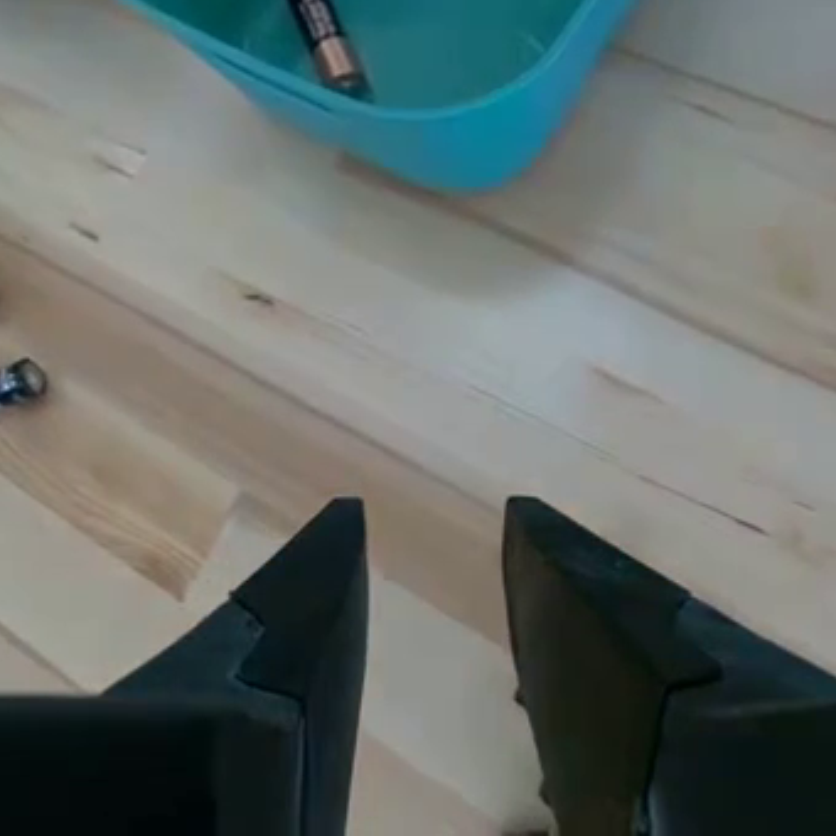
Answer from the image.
In a left-right mirrored copy of this photo, which side shows the silver battery at pixel (x=13, y=384), right or left?
right
Suppose a hand presses on the camera-view right side of the silver battery at pixel (x=13, y=384) and shoves it sideways; will the silver battery at pixel (x=13, y=384) go toward the gripper or away from the gripper?
away from the gripper
